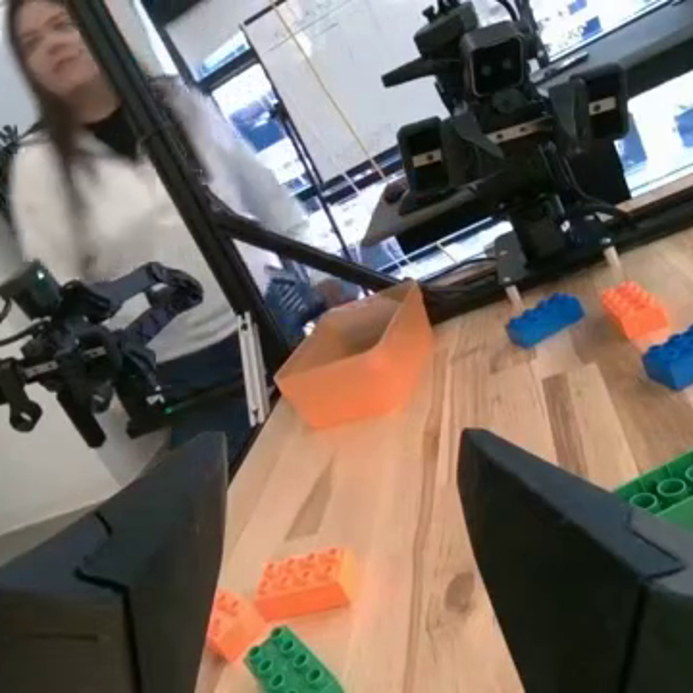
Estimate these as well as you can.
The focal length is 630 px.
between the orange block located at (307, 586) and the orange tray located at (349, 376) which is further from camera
The orange tray
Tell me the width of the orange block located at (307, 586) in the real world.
Approximately 3.4 cm
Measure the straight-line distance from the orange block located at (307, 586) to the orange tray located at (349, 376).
Approximately 24.1 cm
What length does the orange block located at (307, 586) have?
Approximately 6.7 cm
